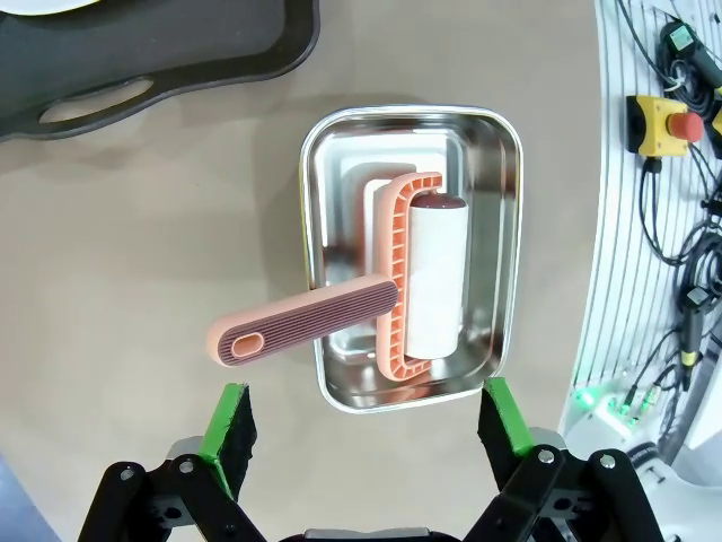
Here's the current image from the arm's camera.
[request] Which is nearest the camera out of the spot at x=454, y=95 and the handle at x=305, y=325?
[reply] handle at x=305, y=325
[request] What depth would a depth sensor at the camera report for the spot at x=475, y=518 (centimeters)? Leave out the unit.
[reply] 42
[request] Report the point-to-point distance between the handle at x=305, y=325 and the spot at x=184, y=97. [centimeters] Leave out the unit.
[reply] 16
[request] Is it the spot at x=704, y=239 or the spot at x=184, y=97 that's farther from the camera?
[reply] spot at x=704, y=239
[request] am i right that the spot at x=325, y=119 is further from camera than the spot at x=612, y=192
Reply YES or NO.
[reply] NO
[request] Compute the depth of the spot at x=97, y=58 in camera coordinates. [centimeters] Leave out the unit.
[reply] 20
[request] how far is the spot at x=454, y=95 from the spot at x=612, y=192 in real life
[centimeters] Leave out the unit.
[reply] 35
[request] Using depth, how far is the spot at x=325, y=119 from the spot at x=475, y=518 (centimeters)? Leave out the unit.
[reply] 46
